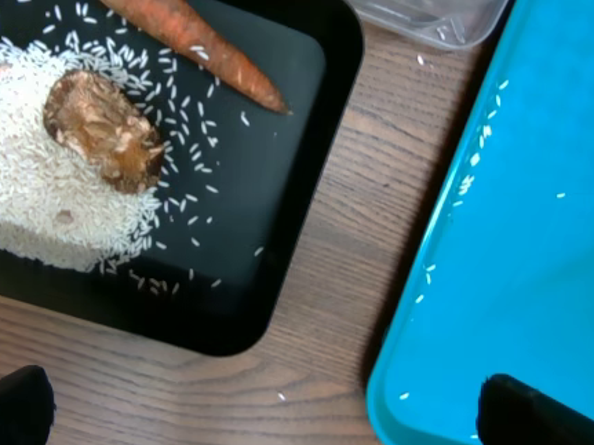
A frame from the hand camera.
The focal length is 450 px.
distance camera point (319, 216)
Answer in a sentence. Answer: The depth of point (319, 216) is 0.267 metres.
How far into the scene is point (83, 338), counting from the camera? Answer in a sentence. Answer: From where the picture was taken, point (83, 338) is about 0.258 metres away.
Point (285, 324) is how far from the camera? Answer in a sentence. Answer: From the viewpoint of this photo, point (285, 324) is 0.274 metres away.
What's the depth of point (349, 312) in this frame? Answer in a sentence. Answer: In this image, the depth of point (349, 312) is roughly 0.278 metres.
